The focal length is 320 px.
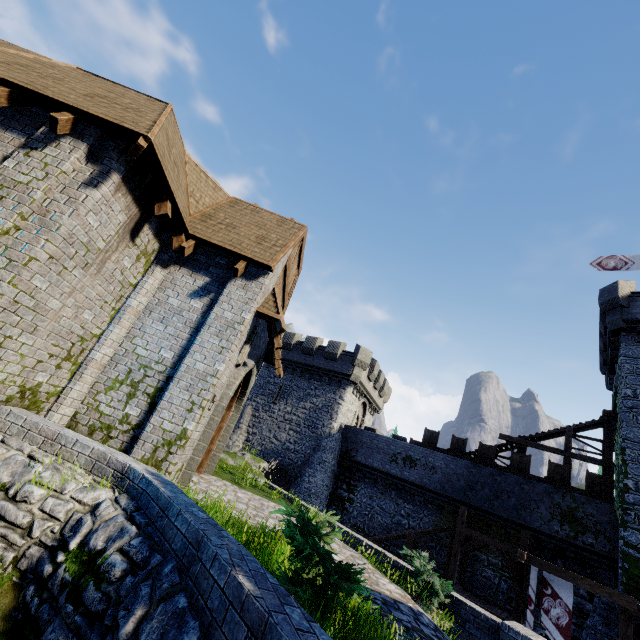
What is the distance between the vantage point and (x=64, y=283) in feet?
20.3

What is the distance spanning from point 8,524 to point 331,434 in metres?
23.8

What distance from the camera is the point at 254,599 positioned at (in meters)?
2.70

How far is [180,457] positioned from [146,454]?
710mm

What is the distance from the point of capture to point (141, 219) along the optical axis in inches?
299

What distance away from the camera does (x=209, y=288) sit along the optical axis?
887cm

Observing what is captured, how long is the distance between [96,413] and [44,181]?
16.2ft

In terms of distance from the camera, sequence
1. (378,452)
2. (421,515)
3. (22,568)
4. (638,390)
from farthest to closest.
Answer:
(378,452)
(421,515)
(638,390)
(22,568)

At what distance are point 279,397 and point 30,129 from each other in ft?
86.3

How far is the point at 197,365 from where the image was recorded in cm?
788

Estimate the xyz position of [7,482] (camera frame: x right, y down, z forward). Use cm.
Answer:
(-481, 250, 492)

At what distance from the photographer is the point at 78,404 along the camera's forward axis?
7391mm

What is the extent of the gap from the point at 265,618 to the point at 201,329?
6.62 metres

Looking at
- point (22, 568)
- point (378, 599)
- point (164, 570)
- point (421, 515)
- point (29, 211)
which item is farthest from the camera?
point (421, 515)

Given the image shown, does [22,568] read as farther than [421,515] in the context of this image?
No

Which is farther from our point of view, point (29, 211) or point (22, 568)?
point (29, 211)

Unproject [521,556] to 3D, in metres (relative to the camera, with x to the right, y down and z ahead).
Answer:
(9.13, 10.72, 14.50)

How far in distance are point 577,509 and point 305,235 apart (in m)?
21.6

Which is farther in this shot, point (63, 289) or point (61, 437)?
point (63, 289)

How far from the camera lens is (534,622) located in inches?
678

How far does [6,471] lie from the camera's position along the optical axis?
16.5ft

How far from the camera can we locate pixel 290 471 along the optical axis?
86.5 ft

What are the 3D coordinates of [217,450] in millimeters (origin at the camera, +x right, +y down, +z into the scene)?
(-3699, 4709, 11547)
